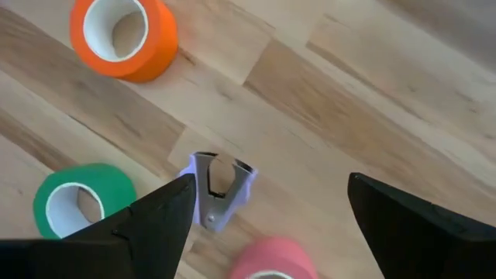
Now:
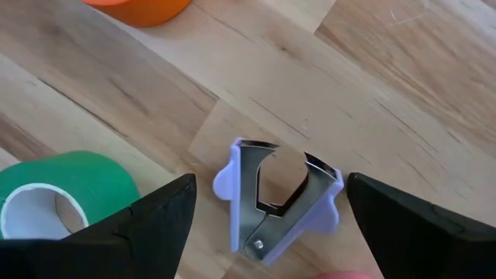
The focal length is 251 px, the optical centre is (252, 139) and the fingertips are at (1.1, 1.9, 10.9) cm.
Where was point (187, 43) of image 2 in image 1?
[165, 92]
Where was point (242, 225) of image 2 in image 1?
[200, 207]
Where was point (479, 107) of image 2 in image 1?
[341, 127]
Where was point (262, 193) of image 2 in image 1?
[212, 184]
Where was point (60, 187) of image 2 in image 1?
[86, 185]
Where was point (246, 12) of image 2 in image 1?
[201, 74]
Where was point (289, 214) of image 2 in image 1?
[227, 196]
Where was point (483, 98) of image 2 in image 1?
[343, 122]
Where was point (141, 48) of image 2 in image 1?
[136, 95]
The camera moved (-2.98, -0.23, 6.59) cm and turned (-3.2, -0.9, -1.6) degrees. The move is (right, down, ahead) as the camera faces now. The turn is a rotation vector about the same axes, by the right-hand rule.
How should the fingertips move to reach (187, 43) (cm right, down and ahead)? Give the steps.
In image 1: (165, 92)
Lens distortion: small
With the camera's turn undone = (165, 92) rotated by (3.2, 0.9, 1.6) degrees = (170, 75)
Shift in y = 75 - 43 = 32 px
Pixels from centre = 75 - 139 = -64 px
Depth = (focal length · move down - pixels from centre · move ahead) / shift = (251 · (-0.23) - (-64) · 6.59) / 32 = (-57.73 - (-421.76)) / 32 = 364.03 / 32 = 11.4 cm
Right of the camera = (x - centre x) · depth / focal length = (187 - 252) · 11.4 / 251 = -3.0 cm
Down from the camera = (y - centre y) · depth / focal length = (43 - 139) · 11.4 / 251 = -4.4 cm
Offset = (right, down, depth) - fingertips = (-3.0, -4.4, 11.4) - (1.1, 1.9, 10.9) = (-4.1, -6.3, 0.5) cm
Between the fingers? no
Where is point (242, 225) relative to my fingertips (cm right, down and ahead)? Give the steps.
In image 1: (200, 207)
Lens distortion: small
With the camera's turn undone = (200, 207) rotated by (3.2, 0.9, 1.6) degrees = (203, 191)
Shift in x = 203 - 242 = -39 px
Pixels from centre = 203 - 252 = -49 px
Depth = (focal length · move right - pixels from centre · move ahead) / shift = (251 · (-2.98) - (-49) · 6.59) / (-39) = (-747.98 - (-322.91)) / (-39) = -425.07 / (-39) = 10.9 cm
Right of the camera = (x - centre x) · depth / focal length = (242 - 252) · 10.9 / 251 = -0.4 cm
Down from the camera = (y - centre y) · depth / focal length = (225 - 139) · 10.9 / 251 = 3.7 cm
Offset = (right, down, depth) - fingertips = (-0.4, 3.7, 10.9) - (1.1, 1.9, 10.9) = (-1.5, 1.8, 0.0) cm
Between the fingers? maybe
